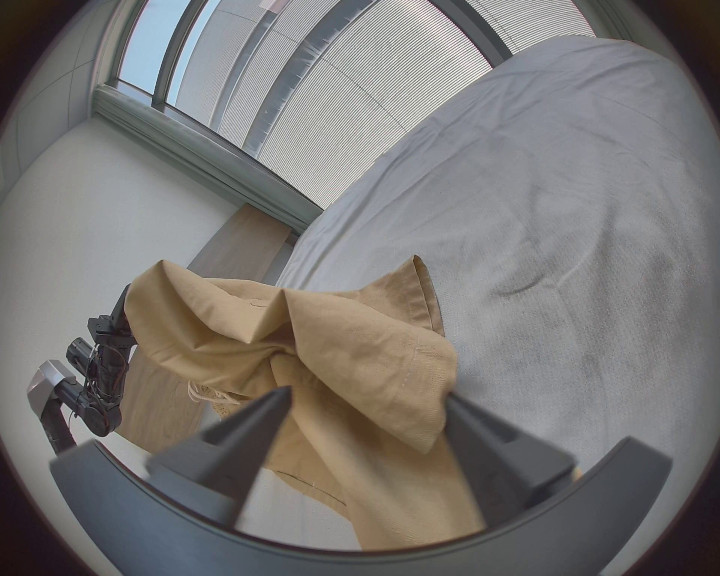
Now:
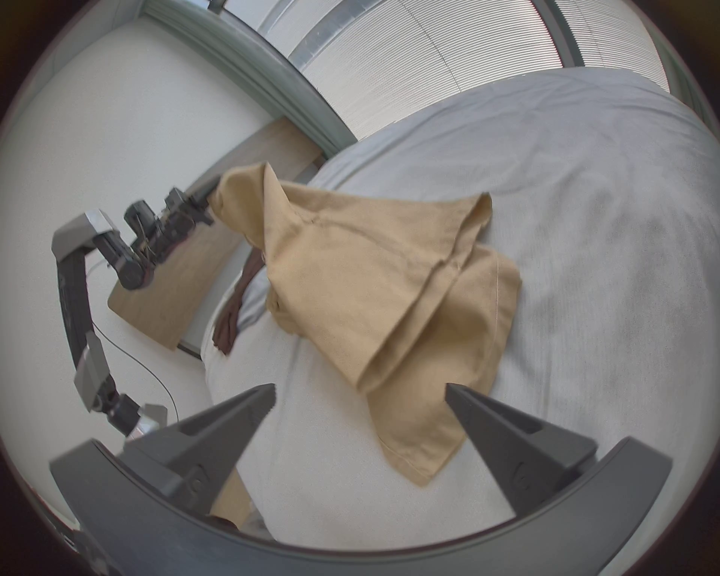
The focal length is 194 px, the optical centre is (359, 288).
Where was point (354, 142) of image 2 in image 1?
[320, 213]
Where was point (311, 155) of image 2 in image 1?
[282, 236]
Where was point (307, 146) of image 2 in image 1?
[276, 228]
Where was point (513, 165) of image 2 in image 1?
[516, 228]
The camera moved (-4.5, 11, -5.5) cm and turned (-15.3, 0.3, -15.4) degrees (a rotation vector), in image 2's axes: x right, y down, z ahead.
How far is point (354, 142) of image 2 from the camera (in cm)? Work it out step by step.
Same point in image 1: (320, 213)
Lens distortion: too large to triangulate
Depth by eye ≈ 111.0 cm
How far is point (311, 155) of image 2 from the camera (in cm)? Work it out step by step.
Same point in image 1: (282, 236)
Lens distortion: too large to triangulate
Depth by eye ≈ 114.9 cm
